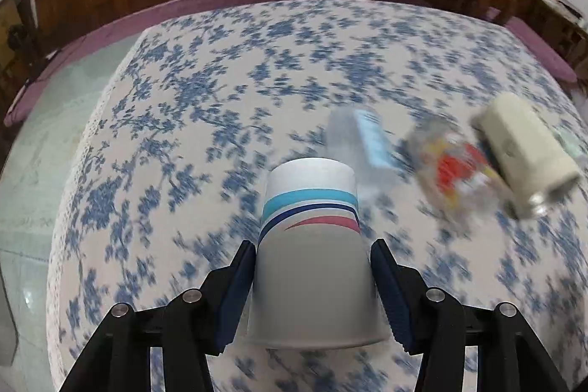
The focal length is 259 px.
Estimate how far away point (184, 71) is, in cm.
33.6
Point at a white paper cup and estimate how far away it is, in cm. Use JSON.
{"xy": [310, 256], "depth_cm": 9.9}
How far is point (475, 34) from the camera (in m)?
0.450
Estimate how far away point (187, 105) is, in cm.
30.0
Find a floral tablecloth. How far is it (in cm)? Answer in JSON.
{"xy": [197, 96], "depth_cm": 30.7}
